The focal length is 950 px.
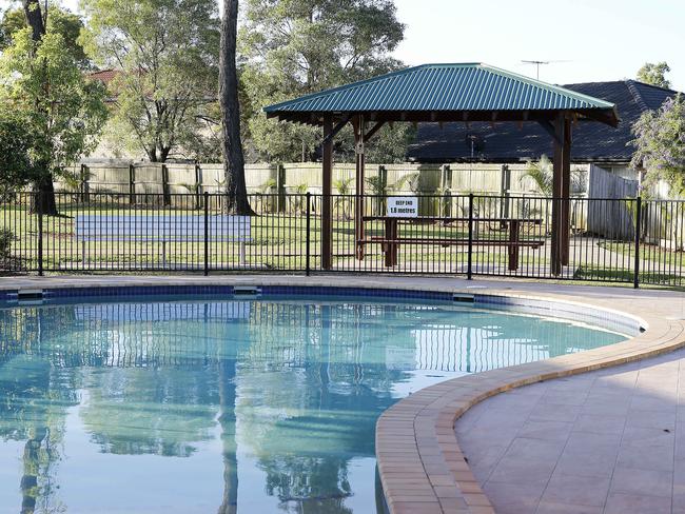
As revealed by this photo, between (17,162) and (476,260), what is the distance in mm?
8466

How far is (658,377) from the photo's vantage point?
7824 mm

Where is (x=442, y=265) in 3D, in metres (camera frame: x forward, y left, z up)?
(17.58, -1.85, -0.17)

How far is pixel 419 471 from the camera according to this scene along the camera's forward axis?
4961 millimetres

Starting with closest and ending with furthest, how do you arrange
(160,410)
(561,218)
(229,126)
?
(160,410), (561,218), (229,126)

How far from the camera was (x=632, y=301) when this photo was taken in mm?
12719

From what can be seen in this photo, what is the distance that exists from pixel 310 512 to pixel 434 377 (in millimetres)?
3906

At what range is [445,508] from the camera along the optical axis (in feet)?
14.4

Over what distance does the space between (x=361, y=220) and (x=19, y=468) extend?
11522 mm

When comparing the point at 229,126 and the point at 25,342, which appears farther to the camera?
the point at 229,126

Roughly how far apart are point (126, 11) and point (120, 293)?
26.0m

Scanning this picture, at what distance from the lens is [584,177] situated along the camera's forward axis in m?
26.0

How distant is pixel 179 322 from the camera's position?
40.0ft

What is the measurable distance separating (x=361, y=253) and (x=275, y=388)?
9.22 meters

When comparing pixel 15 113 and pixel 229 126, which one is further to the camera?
pixel 229 126

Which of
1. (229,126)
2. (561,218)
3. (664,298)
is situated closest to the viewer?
(664,298)

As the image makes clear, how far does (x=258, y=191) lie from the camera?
33.4m

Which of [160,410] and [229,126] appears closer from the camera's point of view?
[160,410]

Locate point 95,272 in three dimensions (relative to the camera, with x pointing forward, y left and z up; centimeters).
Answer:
(1591, 415, -26)

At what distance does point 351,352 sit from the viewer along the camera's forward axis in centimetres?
1041

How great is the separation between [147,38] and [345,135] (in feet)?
33.6

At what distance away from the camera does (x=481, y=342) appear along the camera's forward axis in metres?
11.0

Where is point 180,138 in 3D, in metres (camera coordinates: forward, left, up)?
(39.12, 6.68, 4.89)
